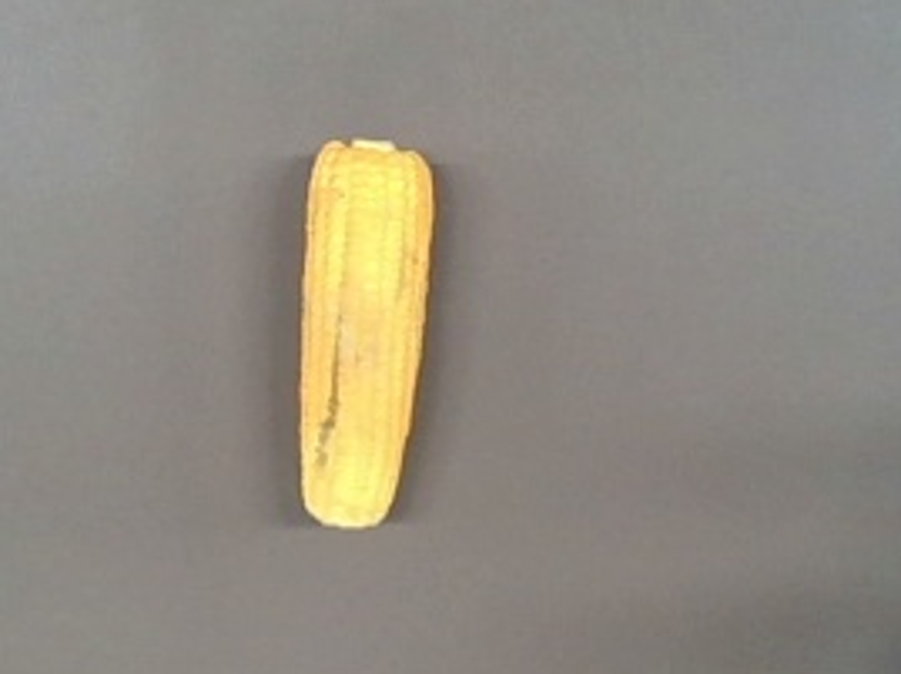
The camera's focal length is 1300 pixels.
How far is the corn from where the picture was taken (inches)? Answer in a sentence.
From where the picture was taken, the corn is about 19.6 inches away.

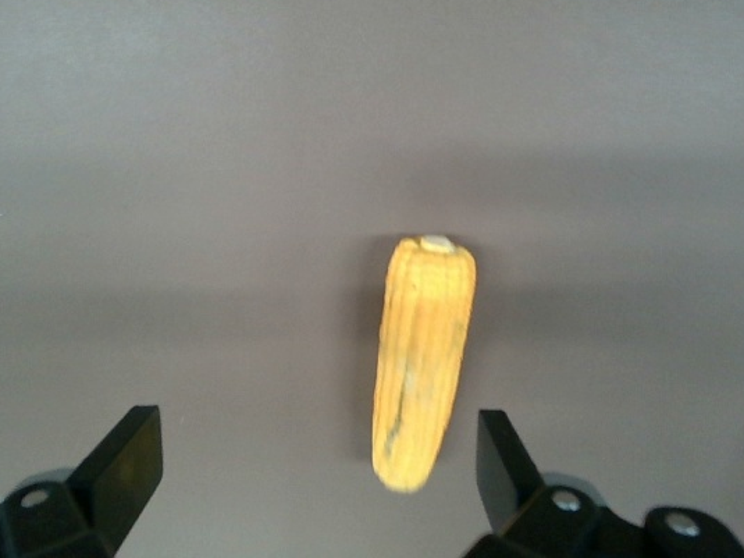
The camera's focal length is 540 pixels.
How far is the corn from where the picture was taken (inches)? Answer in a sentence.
From where the picture was taken, the corn is about 11.1 inches away.

